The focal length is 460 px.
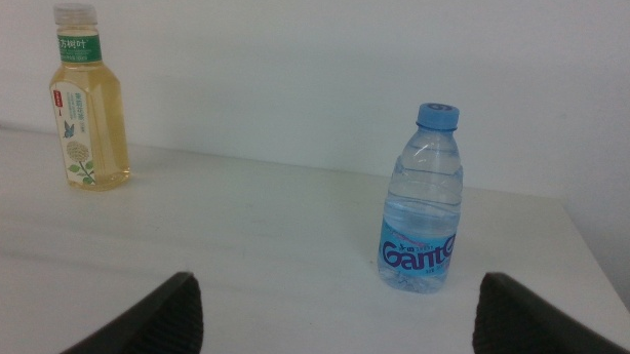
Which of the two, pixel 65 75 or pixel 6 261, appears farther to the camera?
pixel 65 75

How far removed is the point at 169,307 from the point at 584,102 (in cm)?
60.6

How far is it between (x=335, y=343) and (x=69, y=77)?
15.33 inches

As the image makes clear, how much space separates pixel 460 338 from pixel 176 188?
375 millimetres

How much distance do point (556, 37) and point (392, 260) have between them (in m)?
0.350

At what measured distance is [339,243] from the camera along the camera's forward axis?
1.594ft

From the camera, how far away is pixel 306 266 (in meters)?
0.445

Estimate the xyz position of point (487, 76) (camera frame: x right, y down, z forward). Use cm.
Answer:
(21.5, -12.5, 57.8)

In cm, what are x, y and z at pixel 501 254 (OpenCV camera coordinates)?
(19.5, 8.2, 48.8)

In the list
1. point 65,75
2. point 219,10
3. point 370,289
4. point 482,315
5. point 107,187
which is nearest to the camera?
point 482,315

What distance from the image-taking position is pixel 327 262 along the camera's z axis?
17.83 inches

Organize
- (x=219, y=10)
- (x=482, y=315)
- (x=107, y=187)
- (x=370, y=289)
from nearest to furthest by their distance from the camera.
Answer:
(x=482, y=315)
(x=370, y=289)
(x=107, y=187)
(x=219, y=10)

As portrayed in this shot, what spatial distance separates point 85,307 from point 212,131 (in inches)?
14.02

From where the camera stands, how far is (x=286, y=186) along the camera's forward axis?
60.9 cm

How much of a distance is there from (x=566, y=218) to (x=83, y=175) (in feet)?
1.924

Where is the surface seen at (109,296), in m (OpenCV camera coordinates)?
(-0.171, 0.099, 0.388)

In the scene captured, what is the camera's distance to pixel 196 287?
113 mm

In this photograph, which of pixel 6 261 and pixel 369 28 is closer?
pixel 6 261

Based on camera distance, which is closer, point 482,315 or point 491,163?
point 482,315

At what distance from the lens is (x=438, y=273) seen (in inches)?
15.83

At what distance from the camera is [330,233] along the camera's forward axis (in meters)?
0.505

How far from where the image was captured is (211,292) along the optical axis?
0.399 metres

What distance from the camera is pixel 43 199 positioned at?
0.533 metres
